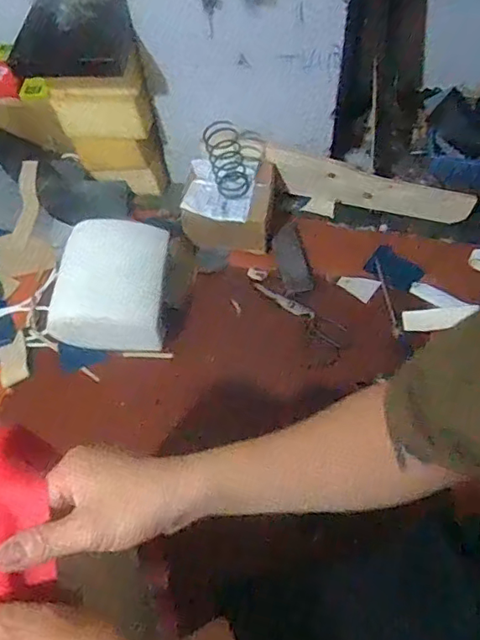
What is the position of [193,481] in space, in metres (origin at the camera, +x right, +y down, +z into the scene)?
(-0.034, 0.117, 0.402)

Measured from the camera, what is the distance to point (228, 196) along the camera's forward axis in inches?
37.50

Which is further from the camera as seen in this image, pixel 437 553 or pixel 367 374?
pixel 367 374

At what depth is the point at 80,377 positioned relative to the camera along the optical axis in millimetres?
921

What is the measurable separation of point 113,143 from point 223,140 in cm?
21.5

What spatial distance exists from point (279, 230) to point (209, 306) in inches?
8.08

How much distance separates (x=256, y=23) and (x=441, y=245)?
1.702ft

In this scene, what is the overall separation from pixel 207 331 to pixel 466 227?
1.727ft

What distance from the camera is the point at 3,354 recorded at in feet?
3.083

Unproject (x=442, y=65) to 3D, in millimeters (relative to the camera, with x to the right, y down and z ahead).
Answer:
(401, -503, 1042)

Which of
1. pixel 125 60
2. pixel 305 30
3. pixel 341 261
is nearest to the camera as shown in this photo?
pixel 305 30

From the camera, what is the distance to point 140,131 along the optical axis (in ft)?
3.113

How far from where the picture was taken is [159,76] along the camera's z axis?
2.929ft

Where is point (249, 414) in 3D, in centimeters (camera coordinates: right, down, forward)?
(1.6, 15.5, 90.3)

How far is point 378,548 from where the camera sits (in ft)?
1.691

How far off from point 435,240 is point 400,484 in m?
0.693

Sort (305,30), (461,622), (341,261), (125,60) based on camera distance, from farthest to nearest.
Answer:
(341,261)
(125,60)
(305,30)
(461,622)

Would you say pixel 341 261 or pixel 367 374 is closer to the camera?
pixel 367 374

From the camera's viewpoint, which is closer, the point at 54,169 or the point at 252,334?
the point at 252,334

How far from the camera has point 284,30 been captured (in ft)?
2.597

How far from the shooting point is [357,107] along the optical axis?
113.9 centimetres

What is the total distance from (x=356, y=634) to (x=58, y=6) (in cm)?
89.2

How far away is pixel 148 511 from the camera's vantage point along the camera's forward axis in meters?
0.391
